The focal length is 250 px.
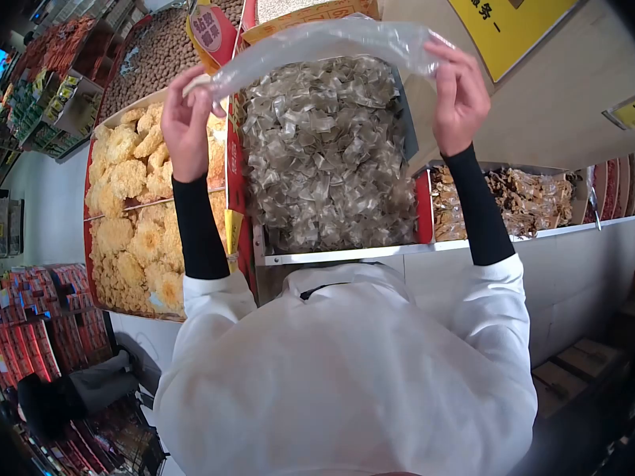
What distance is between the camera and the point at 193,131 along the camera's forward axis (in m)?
0.220

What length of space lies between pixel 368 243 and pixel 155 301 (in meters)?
0.803

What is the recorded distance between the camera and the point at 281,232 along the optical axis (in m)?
0.687

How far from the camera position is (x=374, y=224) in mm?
679

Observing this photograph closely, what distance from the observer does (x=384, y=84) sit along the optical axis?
535mm

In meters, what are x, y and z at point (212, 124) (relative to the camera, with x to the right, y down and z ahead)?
(-0.352, -0.384, 0.706)

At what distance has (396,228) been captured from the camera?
0.685 metres

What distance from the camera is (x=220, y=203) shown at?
64.3 centimetres

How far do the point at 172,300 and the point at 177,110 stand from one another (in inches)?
24.58

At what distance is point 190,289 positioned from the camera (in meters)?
0.370

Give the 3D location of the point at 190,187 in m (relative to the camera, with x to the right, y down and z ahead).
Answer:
(-0.166, -0.066, 0.286)

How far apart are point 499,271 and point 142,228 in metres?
0.942

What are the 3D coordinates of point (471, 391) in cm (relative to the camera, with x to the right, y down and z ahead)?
(16.1, 15.9, 17.9)

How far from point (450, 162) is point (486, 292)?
0.194 meters

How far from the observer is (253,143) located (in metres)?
0.613

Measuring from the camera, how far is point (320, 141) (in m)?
0.558
